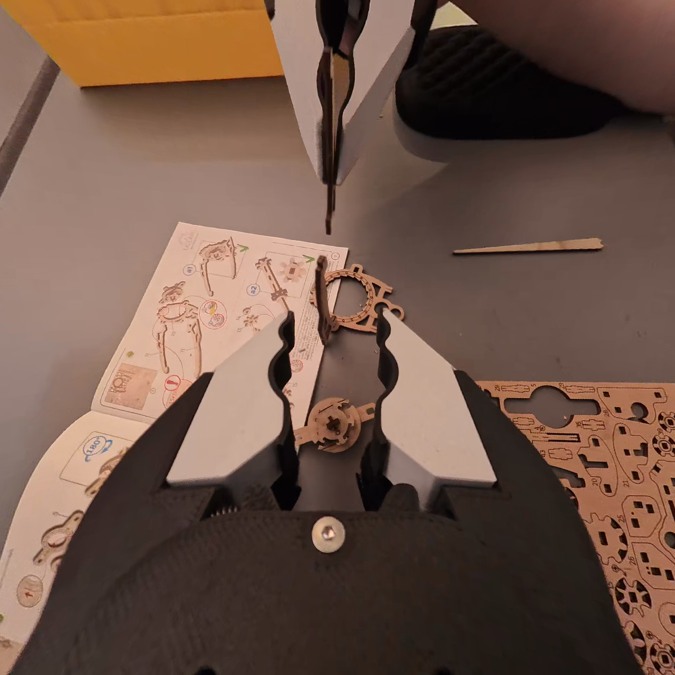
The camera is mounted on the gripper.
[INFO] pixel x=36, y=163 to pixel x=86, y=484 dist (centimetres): 30.3
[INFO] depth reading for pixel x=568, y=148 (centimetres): 23.7
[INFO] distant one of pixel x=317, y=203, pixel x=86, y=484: pixel x=317, y=203
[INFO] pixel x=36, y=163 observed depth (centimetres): 26.5
